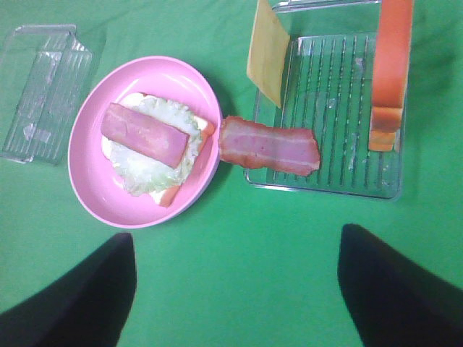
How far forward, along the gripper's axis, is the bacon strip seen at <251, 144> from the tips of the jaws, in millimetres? 219 millimetres
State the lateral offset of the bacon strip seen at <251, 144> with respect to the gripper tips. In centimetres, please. 2.3 centimetres right
